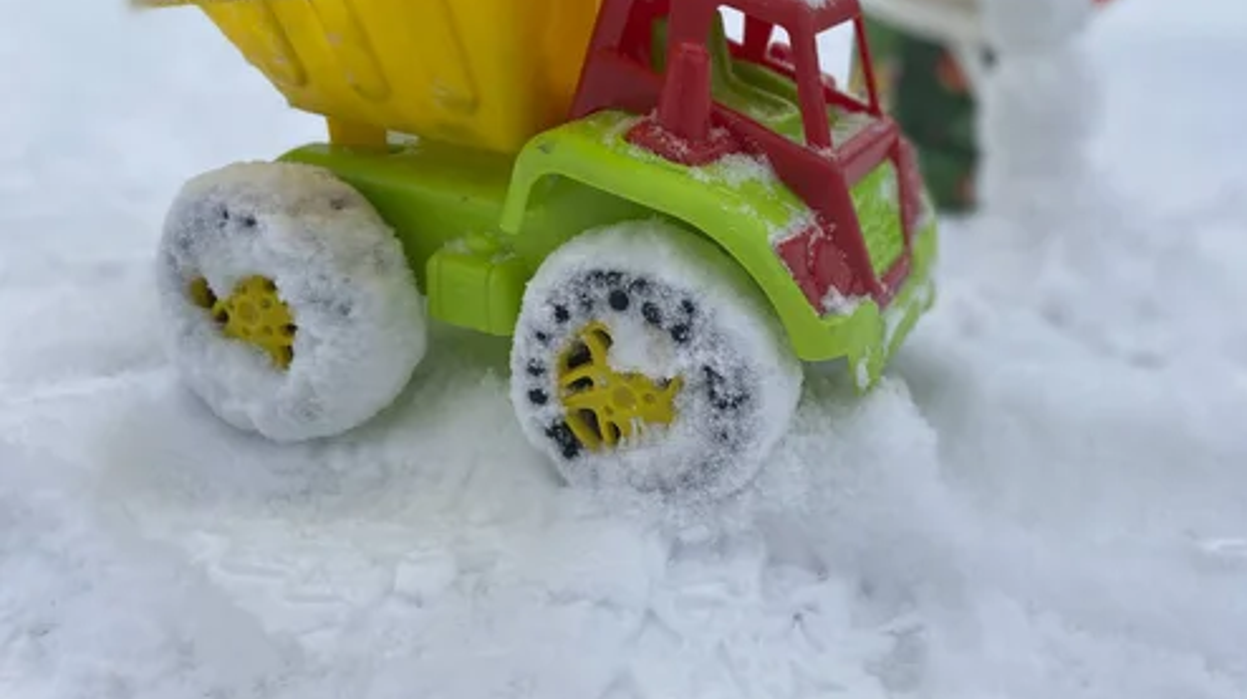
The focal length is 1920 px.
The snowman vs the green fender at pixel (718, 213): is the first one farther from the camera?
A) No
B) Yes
B)
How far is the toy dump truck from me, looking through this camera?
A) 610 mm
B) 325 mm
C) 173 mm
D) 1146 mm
A)
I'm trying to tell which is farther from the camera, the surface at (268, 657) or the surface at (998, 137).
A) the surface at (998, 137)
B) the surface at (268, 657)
A)
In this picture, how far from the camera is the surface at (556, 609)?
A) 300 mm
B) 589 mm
B)
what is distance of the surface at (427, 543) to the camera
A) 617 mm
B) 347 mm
A)
